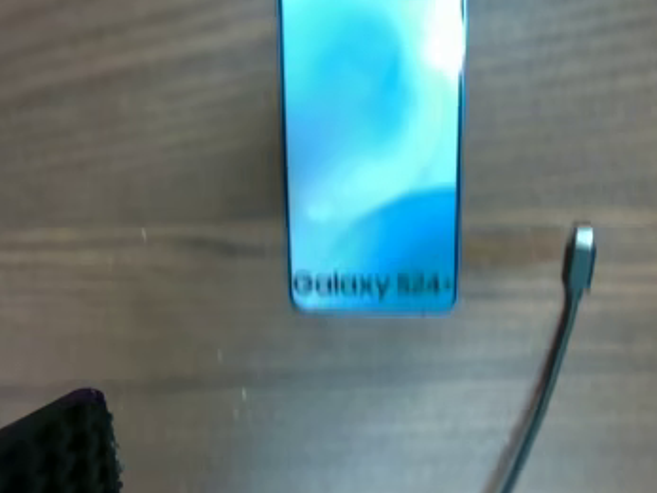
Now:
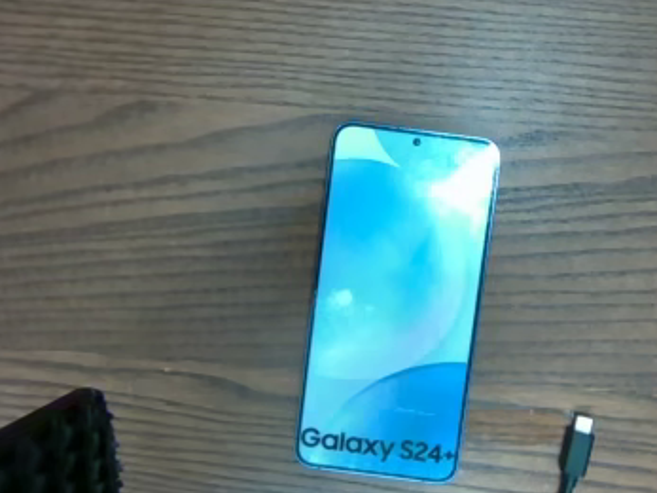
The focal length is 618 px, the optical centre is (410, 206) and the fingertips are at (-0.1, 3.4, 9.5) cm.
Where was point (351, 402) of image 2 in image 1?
[339, 245]
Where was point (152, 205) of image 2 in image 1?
[93, 63]
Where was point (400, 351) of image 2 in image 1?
[383, 186]
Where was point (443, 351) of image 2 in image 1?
[429, 180]
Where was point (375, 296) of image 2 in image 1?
[349, 131]
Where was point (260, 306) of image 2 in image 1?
[228, 157]
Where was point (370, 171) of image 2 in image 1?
out of view
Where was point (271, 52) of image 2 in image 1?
out of view
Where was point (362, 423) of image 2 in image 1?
[354, 265]
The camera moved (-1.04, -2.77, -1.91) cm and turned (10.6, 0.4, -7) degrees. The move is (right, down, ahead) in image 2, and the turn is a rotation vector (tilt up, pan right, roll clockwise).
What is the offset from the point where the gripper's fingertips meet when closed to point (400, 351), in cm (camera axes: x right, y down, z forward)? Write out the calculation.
Match in image 1: (383, 186)
Lens distortion: small
With the camera's turn undone = (383, 186) rotated by (-10.6, -0.4, 7) degrees = (374, 297)
Parallax in y = 297 − 351 = -54 px
Pixels from centre = 297 − 206 = 91 px
Depth = (focal length × move down − pixels from centre × move ahead) ÷ parallax = (618 × (-2.77) − 91 × (-1.91)) ÷ (-54) = (-1711.86 − (-173.81)) ÷ (-54) = -1538.05 ÷ (-54) = 28.5 cm
Right of the camera = (x − centre x) × depth ÷ focal length = (400 − 410) × 28.5 ÷ 618 = -0.5 cm
Down from the camera = (y − centre y) × depth ÷ focal length = (351 − 206) × 28.5 ÷ 618 = 6.7 cm
From the fingertips = (right, down, depth) − fingertips = (-0.5, 6.7, 28.5) − (-0.1, 3.4, 9.5) = (-0.4, 3.3, 19.0) cm
Between the fingers? no
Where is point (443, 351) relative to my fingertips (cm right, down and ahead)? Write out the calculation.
Match in image 1: (429, 180)
Lens distortion: small
With the camera's turn undone = (429, 180) rotated by (-10.6, -0.4, 7) degrees = (421, 297)
Parallax in y = 297 − 351 = -54 px
Pixels from centre = 297 − 206 = 91 px
Depth = (focal length × move down − pixels from centre × move ahead) ÷ parallax = (618 × (-2.77) − 91 × (-1.91)) ÷ (-54) = (-1711.86 − (-173.81)) ÷ (-54) = -1538.05 ÷ (-54) = 28.5 cm
Right of the camera = (x − centre x) × depth ÷ focal length = (443 − 410) × 28.5 ÷ 618 = 1.5 cm
Down from the camera = (y − centre y) × depth ÷ focal length = (351 − 206) × 28.5 ÷ 618 = 6.7 cm
From the fingertips = (right, down, depth) − fingertips = (1.5, 6.7, 28.5) − (-0.1, 3.4, 9.5) = (1.6, 3.3, 19.0) cm
Between the fingers? no
